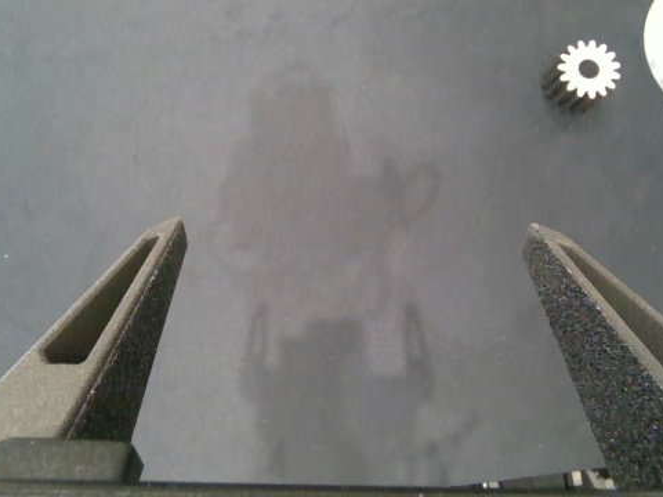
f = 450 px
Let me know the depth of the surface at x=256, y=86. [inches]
Maybe 13.1 inches.

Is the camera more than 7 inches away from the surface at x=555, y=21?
Yes.

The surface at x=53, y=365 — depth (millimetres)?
It's about 73 millimetres away.

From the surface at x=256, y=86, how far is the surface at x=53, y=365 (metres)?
Roughly 0.296 metres in a straight line.

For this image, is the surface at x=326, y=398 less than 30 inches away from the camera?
Yes.

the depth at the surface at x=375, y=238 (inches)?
Around 12.7 inches.

